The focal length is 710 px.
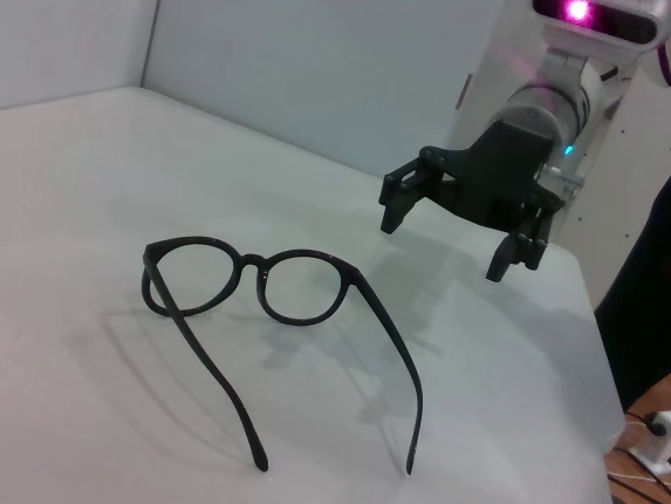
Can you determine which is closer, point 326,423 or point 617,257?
point 326,423

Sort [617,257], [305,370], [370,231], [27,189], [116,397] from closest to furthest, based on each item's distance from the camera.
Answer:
[116,397], [305,370], [27,189], [370,231], [617,257]

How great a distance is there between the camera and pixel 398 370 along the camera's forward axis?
0.468 metres

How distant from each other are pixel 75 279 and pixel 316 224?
0.884ft

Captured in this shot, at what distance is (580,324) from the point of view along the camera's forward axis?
0.649m

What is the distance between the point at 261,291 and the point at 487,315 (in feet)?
0.720

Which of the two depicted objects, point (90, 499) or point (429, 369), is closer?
point (90, 499)

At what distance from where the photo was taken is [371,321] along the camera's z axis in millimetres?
521

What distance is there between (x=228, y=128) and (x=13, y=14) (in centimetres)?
30.0

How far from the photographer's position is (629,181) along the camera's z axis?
1.871m

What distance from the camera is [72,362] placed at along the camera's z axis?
36.9 cm

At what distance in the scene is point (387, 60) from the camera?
32.87 inches

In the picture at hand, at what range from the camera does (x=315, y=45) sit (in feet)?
2.771

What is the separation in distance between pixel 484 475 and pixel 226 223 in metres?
0.305

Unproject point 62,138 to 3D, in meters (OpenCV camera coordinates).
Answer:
(-0.249, -0.103, 0.649)

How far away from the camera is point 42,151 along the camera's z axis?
605mm

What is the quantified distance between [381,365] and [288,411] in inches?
3.83

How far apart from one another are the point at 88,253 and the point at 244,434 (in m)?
0.189

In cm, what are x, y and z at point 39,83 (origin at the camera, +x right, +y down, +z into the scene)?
(-28.6, -16.3, 68.7)

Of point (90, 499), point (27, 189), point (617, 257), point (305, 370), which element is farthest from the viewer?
point (617, 257)

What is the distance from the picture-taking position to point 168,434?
34.3 cm

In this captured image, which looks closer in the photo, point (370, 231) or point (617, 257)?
point (370, 231)

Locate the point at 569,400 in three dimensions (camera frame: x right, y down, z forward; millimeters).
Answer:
(164, 104, 507)
